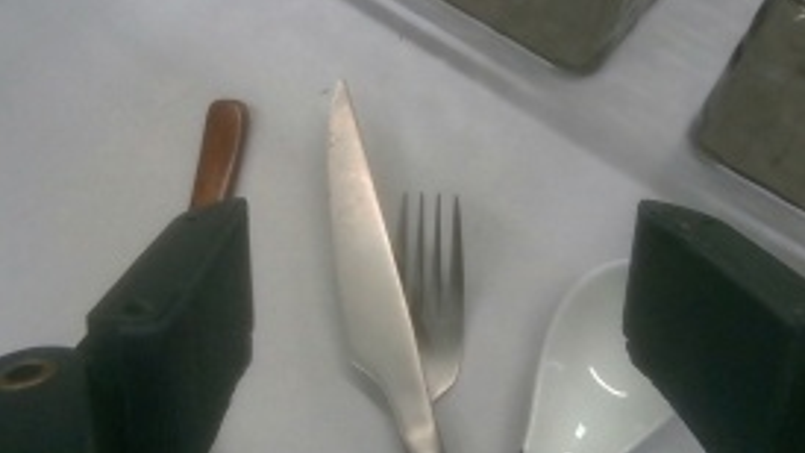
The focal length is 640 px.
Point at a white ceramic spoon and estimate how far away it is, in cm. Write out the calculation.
Location: (600, 410)
Edge pixels: (535, 400), (644, 434)
Span in pixels = √((644 − 535)² + (434 − 400)²) = 114 px
Real span ≈ 3.1 cm
Depth = focal length × real span ÷ span in pixels = 640 × 3.1 ÷ 114 = 17.4 cm
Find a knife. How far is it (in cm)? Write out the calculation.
Location: (371, 304)
Edge pixels: (347, 330), (406, 314)
Span in pixels = √((406 − 347)² + (330 − 314)²) = 61 px
Real span ≈ 1.9 cm
Depth = focal length × real span ÷ span in pixels = 640 × 1.9 ÷ 61 = 19.9 cm
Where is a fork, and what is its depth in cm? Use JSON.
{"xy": [430, 277], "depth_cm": 21.2}
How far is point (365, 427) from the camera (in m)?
0.194
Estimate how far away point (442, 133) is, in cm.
23.6
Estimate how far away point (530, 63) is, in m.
0.245
